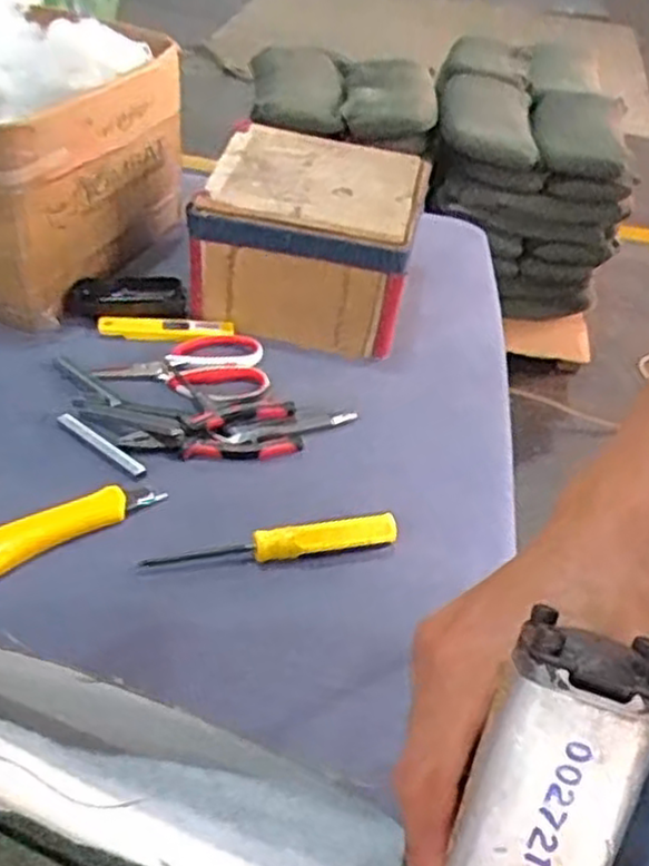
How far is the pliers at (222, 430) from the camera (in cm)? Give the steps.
Edges: (120, 435), (304, 430)
Real span across the line of sight ≈ 16.0 cm
Apparent span = √((304 − 120)² + (435 − 430)²) = 184 px
Focal length ≈ 830 px
Depth = focal length × real span ÷ apparent span = 830 × 16.0 ÷ 184 = 72.2 cm
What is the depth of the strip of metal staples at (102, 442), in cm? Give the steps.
Edges: (59, 415), (145, 476)
Real span across the line of sight ≈ 9.1 cm
Apparent span = √((145 − 59)² + (476 − 415)²) = 105 px
Depth = focal length × real span ÷ apparent span = 830 × 9.1 ÷ 105 = 71.9 cm
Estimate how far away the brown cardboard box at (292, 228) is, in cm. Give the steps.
Edges: (185, 213), (409, 258)
Real span across the line of sight ≈ 24.3 cm
Apparent span = √((409 − 185)² + (258 − 213)²) = 228 px
Depth = focal length × real span ÷ apparent span = 830 × 24.3 ÷ 228 = 88.5 cm
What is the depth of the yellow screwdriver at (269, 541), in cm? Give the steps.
Edges: (138, 566), (398, 528)
Real span across the line of sight ≈ 20.2 cm
Apparent span = √((398 − 138)² + (566 − 528)²) = 263 px
Depth = focal length × real span ÷ apparent span = 830 × 20.2 ÷ 263 = 63.7 cm
